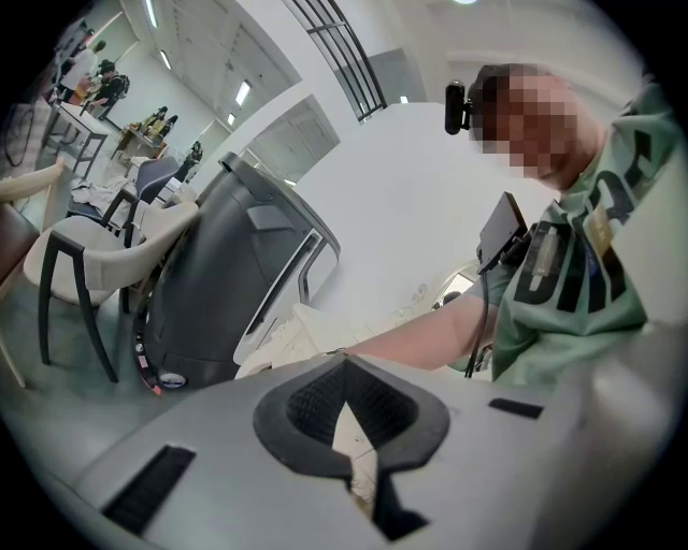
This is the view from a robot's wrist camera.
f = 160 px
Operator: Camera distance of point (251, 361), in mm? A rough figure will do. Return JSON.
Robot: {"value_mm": 561}
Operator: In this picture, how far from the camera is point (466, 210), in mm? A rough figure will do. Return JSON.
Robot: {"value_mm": 799}
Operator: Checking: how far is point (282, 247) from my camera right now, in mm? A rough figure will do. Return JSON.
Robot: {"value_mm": 573}
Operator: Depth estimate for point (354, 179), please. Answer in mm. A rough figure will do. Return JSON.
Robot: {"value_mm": 1445}
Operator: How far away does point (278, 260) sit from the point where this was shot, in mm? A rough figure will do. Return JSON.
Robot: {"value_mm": 590}
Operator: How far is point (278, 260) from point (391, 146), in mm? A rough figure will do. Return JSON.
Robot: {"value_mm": 1729}
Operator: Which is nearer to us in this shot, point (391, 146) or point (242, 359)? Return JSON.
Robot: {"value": "point (242, 359)"}
